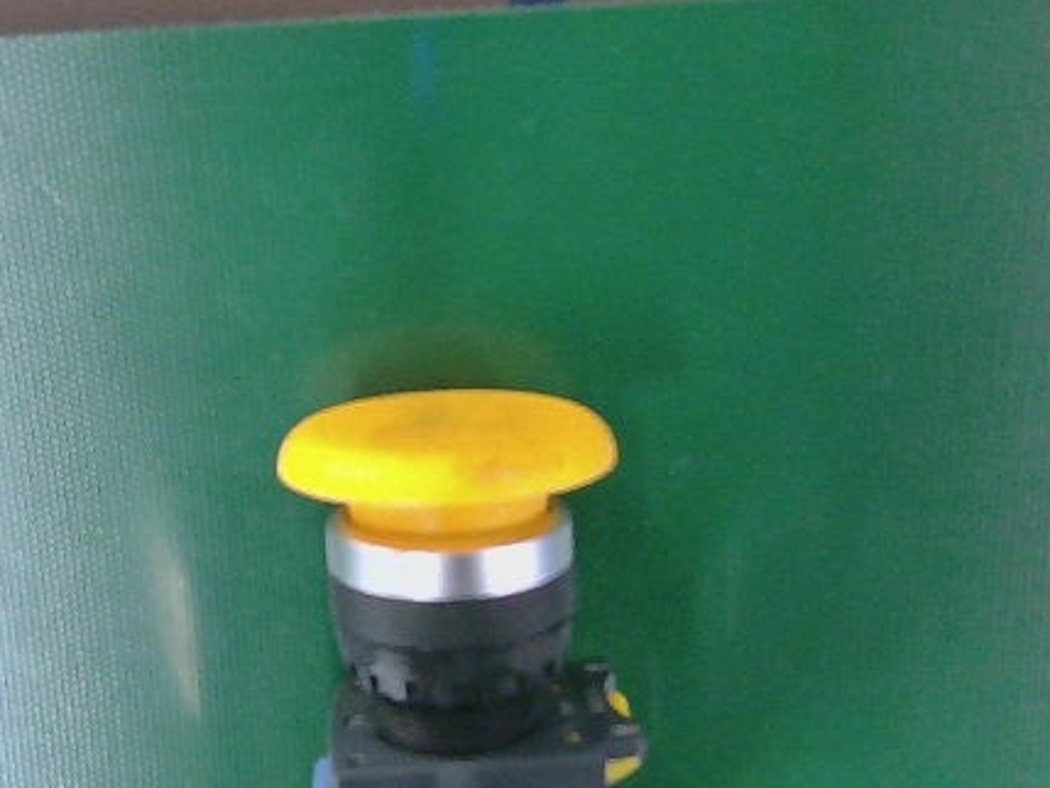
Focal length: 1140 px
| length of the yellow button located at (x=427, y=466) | 4 centimeters |
